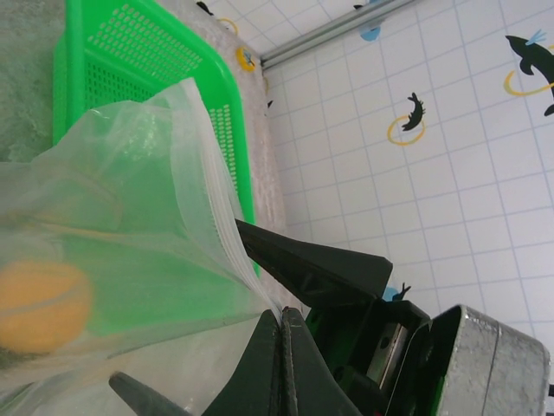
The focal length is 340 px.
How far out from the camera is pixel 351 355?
159mm

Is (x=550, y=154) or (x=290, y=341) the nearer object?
(x=290, y=341)

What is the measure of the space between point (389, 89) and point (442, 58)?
123 millimetres

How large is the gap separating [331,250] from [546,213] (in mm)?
678

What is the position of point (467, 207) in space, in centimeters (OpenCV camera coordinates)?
(39.4, -0.4, 69.2)

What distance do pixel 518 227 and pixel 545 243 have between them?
0.167ft

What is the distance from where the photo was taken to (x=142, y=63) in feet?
1.502

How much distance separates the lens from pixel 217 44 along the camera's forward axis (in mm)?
695

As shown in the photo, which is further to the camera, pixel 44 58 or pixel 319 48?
pixel 319 48

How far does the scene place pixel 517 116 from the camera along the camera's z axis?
0.657 meters

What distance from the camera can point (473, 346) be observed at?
104 millimetres

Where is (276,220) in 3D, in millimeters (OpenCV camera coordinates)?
(1, 24, 759)

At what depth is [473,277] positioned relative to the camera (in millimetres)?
683

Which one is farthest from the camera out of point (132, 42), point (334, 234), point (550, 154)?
point (334, 234)

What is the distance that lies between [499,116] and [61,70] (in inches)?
29.25

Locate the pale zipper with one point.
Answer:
(218, 203)

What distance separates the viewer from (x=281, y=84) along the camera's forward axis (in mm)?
910

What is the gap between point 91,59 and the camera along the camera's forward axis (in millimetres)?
417

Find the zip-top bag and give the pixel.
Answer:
(130,208)
